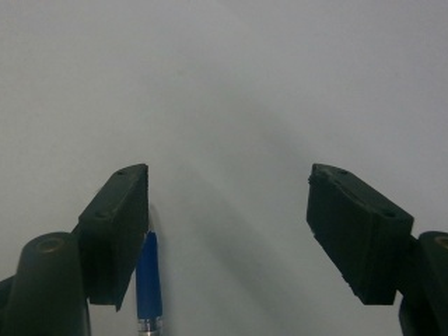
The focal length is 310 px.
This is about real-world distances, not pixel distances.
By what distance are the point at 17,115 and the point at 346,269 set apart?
0.590 feet

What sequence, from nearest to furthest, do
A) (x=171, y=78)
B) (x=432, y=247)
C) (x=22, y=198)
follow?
(x=432, y=247) → (x=22, y=198) → (x=171, y=78)

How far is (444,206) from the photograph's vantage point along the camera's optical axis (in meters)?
0.172

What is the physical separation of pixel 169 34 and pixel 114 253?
15.7 centimetres

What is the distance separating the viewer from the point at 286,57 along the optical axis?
0.620ft

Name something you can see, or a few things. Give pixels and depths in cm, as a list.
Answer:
- pen (150, 281): 14.6 cm

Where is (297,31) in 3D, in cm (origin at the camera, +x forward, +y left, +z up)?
(19.5, -4.6, 8.6)

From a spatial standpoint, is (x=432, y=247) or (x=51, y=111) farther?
(x=51, y=111)

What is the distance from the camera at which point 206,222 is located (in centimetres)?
15.9

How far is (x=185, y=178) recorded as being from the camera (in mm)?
163

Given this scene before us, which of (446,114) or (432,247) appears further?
(446,114)

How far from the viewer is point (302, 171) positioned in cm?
17.0

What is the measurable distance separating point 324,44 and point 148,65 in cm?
11.0

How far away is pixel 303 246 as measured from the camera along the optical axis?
0.526ft

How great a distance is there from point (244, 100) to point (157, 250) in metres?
0.097

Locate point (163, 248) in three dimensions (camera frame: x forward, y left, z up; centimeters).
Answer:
(15.3, 3.1, -4.1)

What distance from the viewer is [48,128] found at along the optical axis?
0.164 meters

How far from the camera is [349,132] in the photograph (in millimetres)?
179
